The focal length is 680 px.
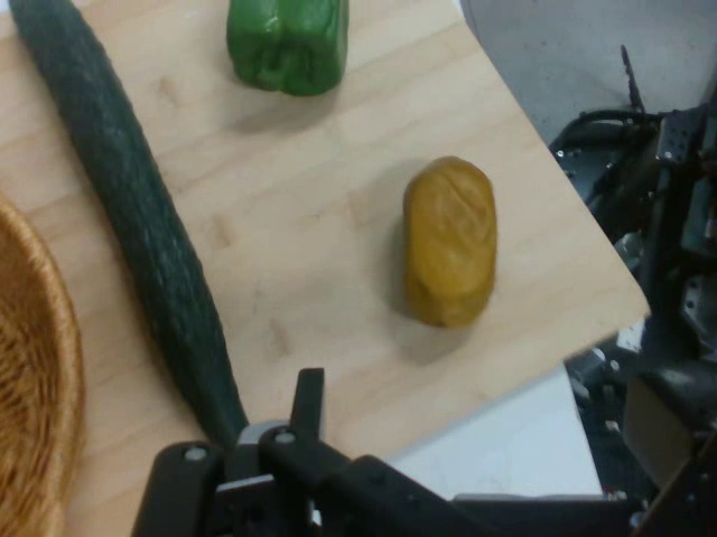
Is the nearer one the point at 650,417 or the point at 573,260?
the point at 650,417

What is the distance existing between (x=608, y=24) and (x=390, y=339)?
2.941ft

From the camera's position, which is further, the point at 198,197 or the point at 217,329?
the point at 198,197

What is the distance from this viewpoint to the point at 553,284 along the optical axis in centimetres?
38.0

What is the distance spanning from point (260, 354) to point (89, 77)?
18.5 cm

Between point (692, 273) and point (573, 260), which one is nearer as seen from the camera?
point (573, 260)

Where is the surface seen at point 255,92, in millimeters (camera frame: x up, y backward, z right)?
(107, -414, -63)

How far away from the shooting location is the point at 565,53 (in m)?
1.056

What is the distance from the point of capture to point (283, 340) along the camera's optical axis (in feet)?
1.217

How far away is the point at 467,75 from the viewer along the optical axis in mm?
418

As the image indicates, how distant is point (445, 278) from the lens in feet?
1.069

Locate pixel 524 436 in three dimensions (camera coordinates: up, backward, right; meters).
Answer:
(-0.092, -0.369, 0.090)

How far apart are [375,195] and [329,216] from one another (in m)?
0.030

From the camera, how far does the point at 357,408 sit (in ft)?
1.185

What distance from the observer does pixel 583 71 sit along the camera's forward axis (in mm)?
1046

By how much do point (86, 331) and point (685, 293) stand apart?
57.4 centimetres

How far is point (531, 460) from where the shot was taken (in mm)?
366

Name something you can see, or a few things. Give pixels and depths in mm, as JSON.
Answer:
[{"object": "board", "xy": [337, 169], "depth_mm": 400}, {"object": "green bell pepper", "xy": [287, 43], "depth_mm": 367}]
